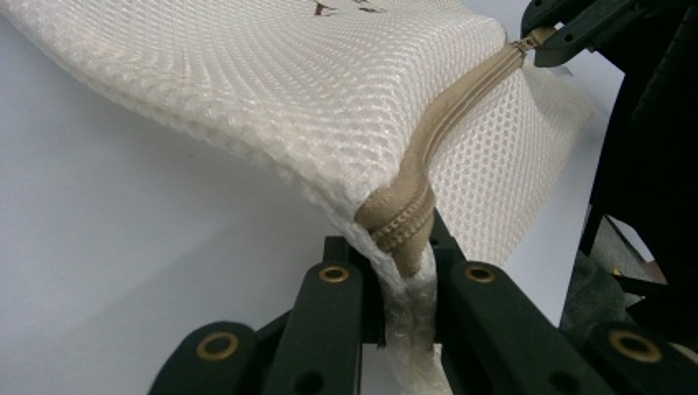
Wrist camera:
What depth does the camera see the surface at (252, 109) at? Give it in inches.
3.0
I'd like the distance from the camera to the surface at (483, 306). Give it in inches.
2.4
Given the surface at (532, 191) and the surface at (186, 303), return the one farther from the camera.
surface at (532, 191)
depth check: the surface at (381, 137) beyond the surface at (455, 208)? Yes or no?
No
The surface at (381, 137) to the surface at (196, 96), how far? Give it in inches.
1.7
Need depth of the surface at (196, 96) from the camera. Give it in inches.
3.1
